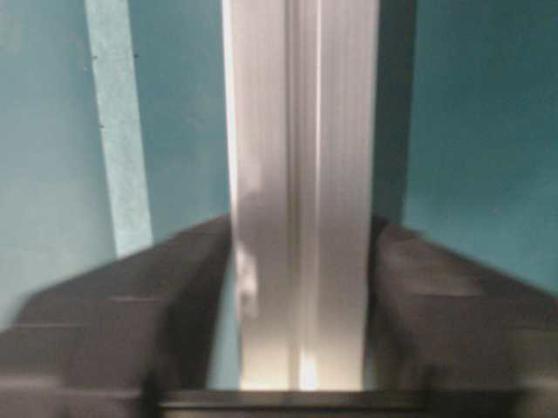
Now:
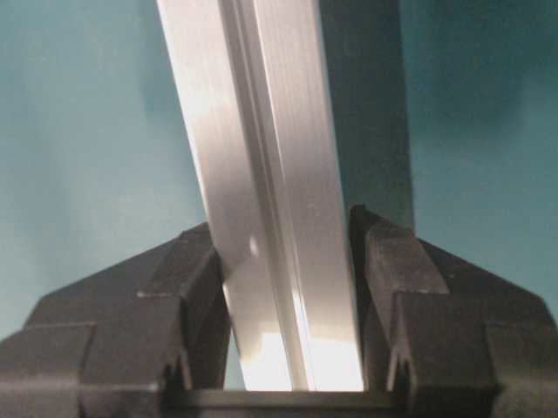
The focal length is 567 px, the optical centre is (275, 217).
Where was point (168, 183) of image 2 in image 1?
[72, 175]
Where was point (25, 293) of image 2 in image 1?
out of view
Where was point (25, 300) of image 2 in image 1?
out of view
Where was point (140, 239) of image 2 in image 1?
[33, 234]
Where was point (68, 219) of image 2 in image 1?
out of view
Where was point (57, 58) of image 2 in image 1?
out of view
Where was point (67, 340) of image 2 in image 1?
on the gripper
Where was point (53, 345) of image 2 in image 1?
on the gripper
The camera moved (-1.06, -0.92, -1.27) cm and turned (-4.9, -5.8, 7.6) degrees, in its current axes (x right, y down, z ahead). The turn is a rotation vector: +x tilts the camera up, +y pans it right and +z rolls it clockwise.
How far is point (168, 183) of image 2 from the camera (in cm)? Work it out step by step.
Same point in image 1: (72, 175)
Lens distortion: small
Corrected for the turn = (72, 175) rotated by (4.9, 5.8, -7.6) degrees = (126, 151)
Disparity in x = 126 − 168 = -42 px
Pixels from centre = 126 − 275 = -149 px
Depth = (focal length × move right − pixels from centre × move ahead) / disparity = (567 × (-1.06) − (-149) × (-1.27)) / (-42) = (-601.02 − 189.23) / (-42) = -790.25 / (-42) = 18.8 cm
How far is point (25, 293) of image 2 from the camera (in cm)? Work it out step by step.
Same point in image 1: out of view, so can't triangulate
Depth by eye ≈ 20.9 cm
